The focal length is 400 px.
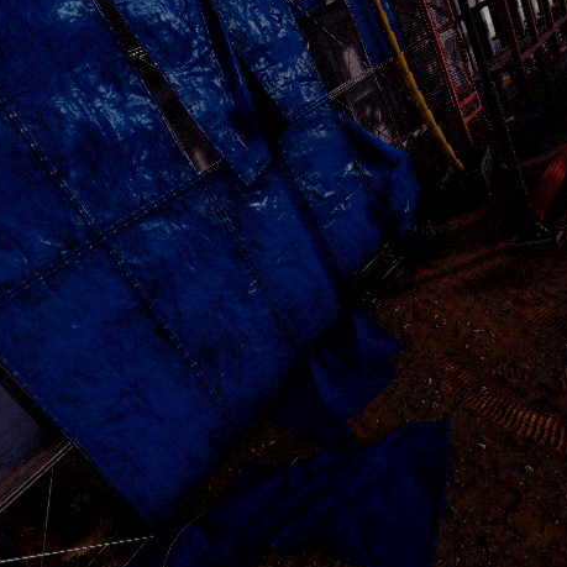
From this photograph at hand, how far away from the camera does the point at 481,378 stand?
10875 millimetres

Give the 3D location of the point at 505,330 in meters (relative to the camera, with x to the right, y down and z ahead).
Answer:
(6.39, 1.40, 12.07)

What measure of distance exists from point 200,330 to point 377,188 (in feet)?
38.1

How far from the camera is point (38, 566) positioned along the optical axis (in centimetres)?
1132

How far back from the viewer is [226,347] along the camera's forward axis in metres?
13.3

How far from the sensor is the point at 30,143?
32.6 ft

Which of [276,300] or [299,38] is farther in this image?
[299,38]

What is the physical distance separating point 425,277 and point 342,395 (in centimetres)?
698

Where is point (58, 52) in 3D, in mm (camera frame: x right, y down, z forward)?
(-6132, -6250, 10629)

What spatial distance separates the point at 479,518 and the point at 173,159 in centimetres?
1225

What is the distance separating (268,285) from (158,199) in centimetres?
502

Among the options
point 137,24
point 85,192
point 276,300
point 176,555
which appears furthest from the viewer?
point 276,300

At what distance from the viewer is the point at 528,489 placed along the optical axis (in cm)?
798

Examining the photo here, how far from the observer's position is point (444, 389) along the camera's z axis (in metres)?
11.1

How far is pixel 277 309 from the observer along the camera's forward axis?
15.0m

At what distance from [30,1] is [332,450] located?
47.4 feet

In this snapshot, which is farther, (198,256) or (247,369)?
(247,369)

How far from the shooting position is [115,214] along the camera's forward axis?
11233 millimetres

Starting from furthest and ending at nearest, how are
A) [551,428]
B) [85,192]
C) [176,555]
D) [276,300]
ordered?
[276,300], [85,192], [176,555], [551,428]

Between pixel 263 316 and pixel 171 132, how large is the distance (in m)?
6.93

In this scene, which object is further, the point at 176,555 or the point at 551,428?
the point at 176,555

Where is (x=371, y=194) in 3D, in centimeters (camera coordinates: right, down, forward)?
(403, -414, 1941)

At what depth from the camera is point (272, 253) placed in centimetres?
1505
